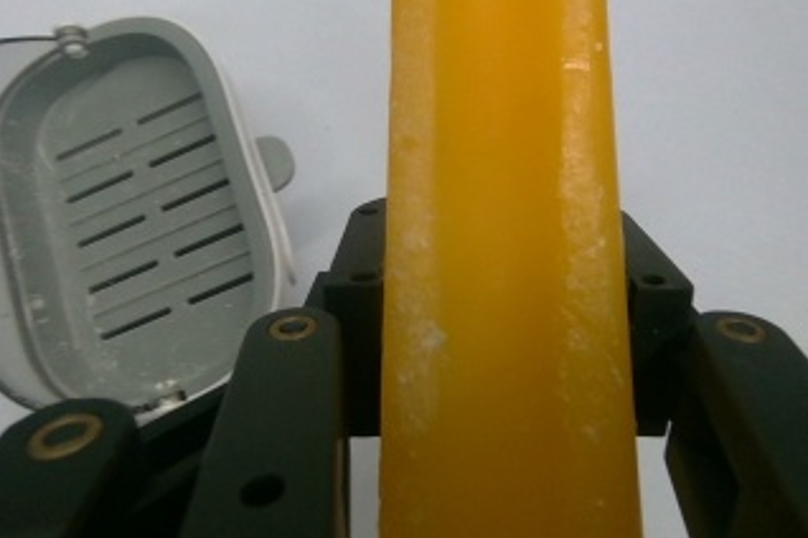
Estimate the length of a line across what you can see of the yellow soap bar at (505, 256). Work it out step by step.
Actual size ≈ 3.3 cm
Endpoints: (384, 256), (623, 256)
Apparent size = 623 - 384 = 239 px
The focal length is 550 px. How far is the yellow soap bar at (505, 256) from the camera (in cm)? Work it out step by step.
Depth = focal length × actual size / apparent size = 550 × 3.3 / 239 = 7.6 cm
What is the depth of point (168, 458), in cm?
6.9
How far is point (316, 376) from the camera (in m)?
0.068
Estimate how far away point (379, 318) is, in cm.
8.4
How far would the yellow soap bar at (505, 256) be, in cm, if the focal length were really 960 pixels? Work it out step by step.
Depth = focal length × actual size / apparent size = 960 × 3.3 / 239 = 13.3 cm
